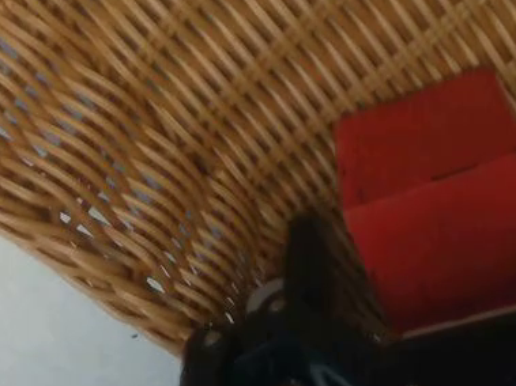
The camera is 244 mm above the table.
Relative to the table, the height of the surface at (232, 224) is 23 mm.
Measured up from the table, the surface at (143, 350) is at 0 mm.
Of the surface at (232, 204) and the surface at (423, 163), the surface at (232, 204) is lower.
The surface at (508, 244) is 67 mm above the table.
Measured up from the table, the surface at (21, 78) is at 29 mm.
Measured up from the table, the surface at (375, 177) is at 53 mm.
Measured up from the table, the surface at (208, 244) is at 33 mm.
